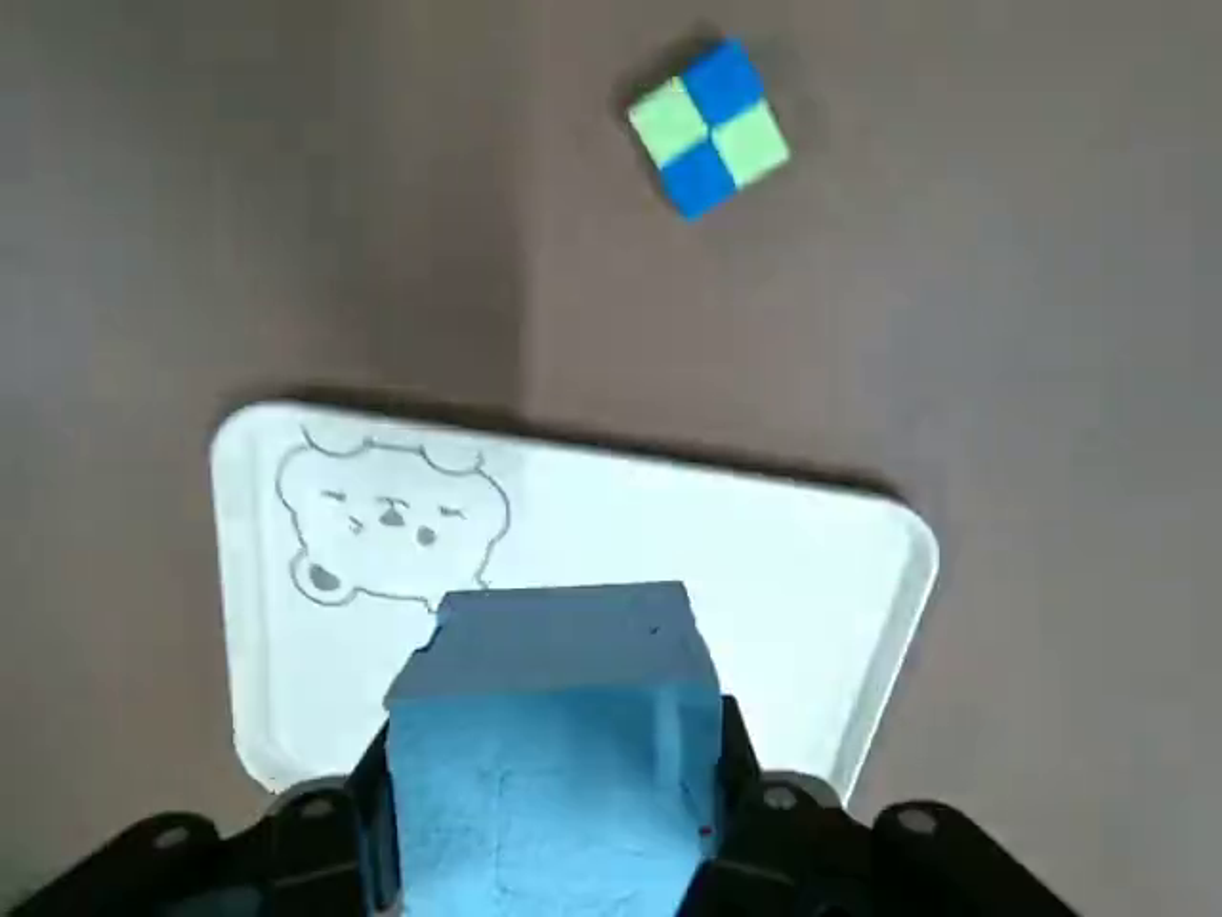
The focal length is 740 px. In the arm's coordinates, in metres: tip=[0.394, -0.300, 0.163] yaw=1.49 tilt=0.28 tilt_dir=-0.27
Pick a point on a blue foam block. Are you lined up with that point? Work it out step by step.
Blue foam block: pixel (554, 736)
Spot straight below the gripper: (573, 720)
Gap right in the picture ~ 0.000 m
Gap up in the picture ~ 0.023 m, after correcting for the viewing angle (in raw pixels, the point is below the landing spot)
Picture right, in the arm's axes = (cos(yaw), sin(yaw)) = (cos(1.49), sin(1.49)) = (0.081, 0.997)
Picture up, in the arm's axes = (-sin(yaw), cos(yaw)) = (-0.997, 0.081)
Move = gap right * picture right + gap up * picture up = 0.000 * (0.081, 0.997) + 0.023 * (-0.997, 0.081) = (-0.023, 0.002) m
Target = tip + move = (0.394, -0.300) + (-0.023, 0.002) = (0.371, -0.298) m
Length of the move = sqrt((-0.023)**2 + 0.002**2) = 0.023 m
Lined up (within 0.02 m)? 0.023 >= 0.02, so no
